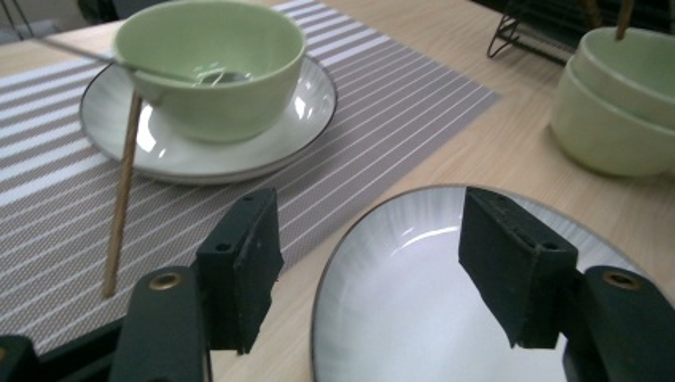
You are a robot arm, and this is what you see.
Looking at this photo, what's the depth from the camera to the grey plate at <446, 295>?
19.3 cm
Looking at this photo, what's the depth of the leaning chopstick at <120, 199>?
18.0 cm
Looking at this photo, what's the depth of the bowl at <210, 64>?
28.2 cm
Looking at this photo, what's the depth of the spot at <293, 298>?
19.3 cm
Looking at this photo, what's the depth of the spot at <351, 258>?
17.7 cm
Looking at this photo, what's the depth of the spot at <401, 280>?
19.1 cm
